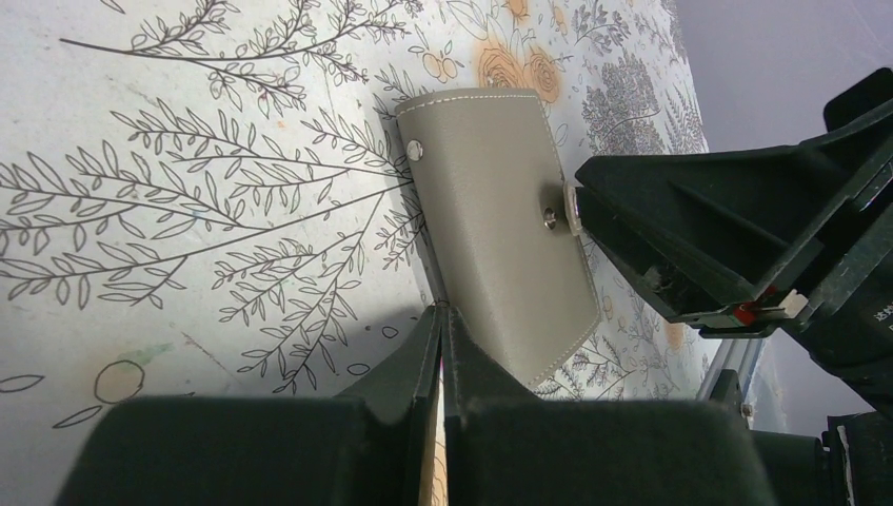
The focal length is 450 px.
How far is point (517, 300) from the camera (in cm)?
15.7
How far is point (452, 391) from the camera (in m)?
0.080
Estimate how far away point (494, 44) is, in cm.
20.4
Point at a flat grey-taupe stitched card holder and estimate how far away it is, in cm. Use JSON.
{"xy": [495, 232], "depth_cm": 15.2}
